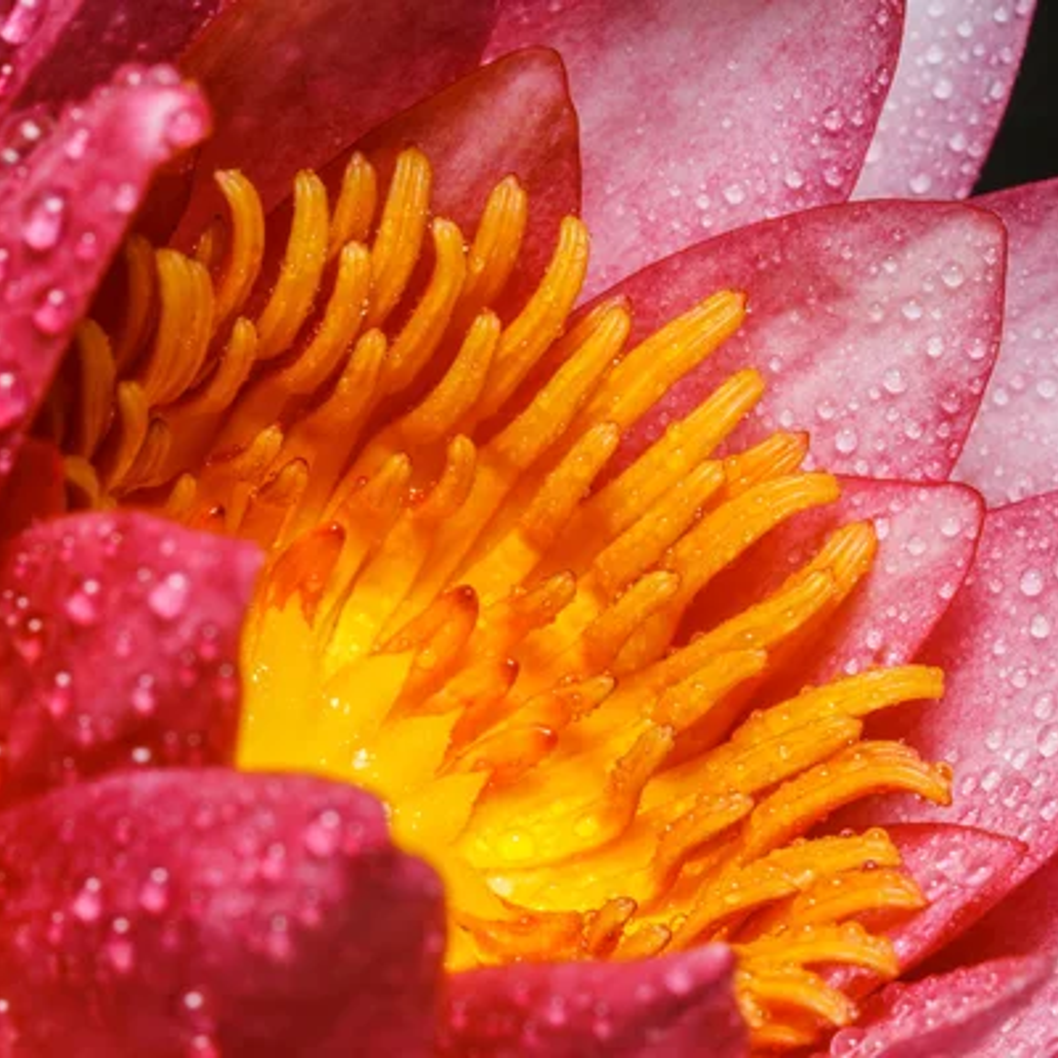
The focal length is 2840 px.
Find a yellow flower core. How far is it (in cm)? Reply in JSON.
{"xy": [509, 580], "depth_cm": 13.0}
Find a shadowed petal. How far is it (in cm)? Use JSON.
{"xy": [19, 281], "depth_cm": 9.4}
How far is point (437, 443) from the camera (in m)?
0.127
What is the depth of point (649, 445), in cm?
12.5
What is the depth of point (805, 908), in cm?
11.3
